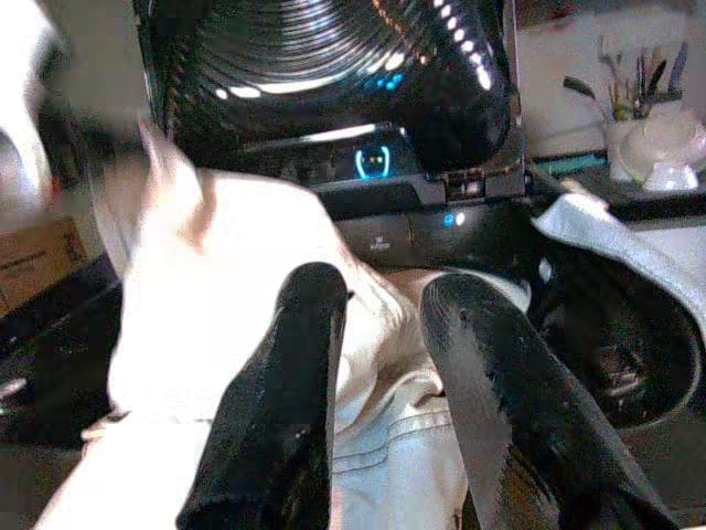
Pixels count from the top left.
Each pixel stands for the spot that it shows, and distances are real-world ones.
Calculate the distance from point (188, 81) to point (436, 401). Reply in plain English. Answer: Point (188, 81) and point (436, 401) are 20.5 inches apart.
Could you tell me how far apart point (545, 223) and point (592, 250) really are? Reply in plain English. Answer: From point (545, 223) to point (592, 250) it is 4.1 inches.
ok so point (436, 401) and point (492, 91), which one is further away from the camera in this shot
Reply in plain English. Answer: Of the two, point (436, 401) and point (492, 91), the farther is point (492, 91).
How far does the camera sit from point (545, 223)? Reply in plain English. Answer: The distance between the lens and point (545, 223) is 17.5 inches.
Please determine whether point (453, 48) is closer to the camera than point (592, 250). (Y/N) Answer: N
